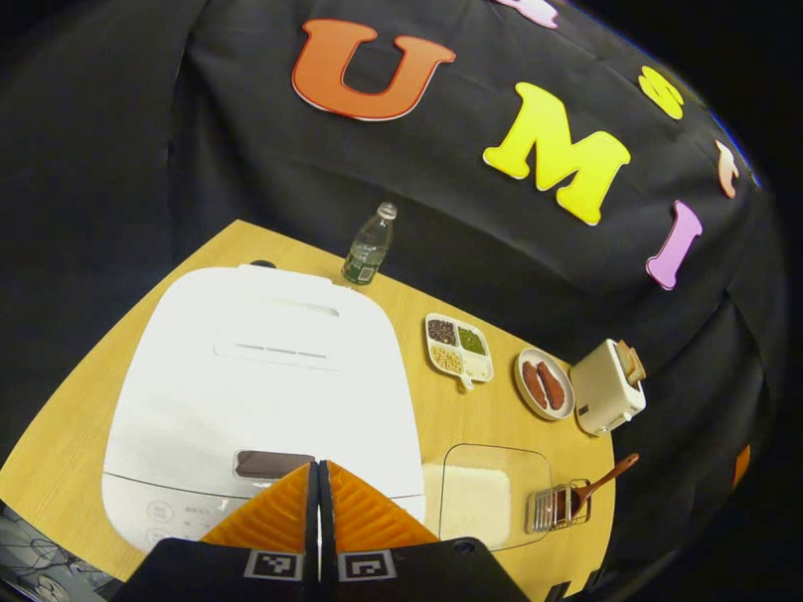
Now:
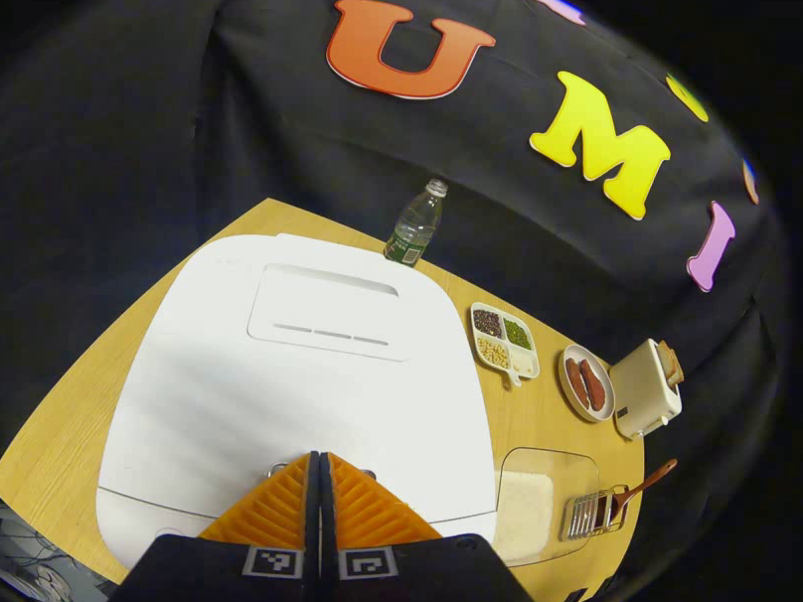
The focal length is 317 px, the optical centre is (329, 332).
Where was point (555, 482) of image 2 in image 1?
[510, 477]
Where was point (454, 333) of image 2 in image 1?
[389, 348]
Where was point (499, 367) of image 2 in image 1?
[452, 372]
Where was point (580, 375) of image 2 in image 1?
[538, 376]
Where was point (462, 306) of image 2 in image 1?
[416, 318]
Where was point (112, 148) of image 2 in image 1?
[92, 173]
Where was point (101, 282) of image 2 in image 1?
[83, 300]
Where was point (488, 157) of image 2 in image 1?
[442, 175]
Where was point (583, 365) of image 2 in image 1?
[541, 366]
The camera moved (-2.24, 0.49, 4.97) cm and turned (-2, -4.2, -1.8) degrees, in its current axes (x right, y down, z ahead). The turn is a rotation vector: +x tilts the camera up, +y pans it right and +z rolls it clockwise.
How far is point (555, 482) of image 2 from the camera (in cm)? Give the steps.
In image 1: (510, 477)
Lens distortion: too large to triangulate
Depth by eye ≈ 31.6 cm
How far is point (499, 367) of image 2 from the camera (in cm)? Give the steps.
In image 1: (452, 372)
Lens distortion: too large to triangulate
Depth by eye ≈ 44.4 cm
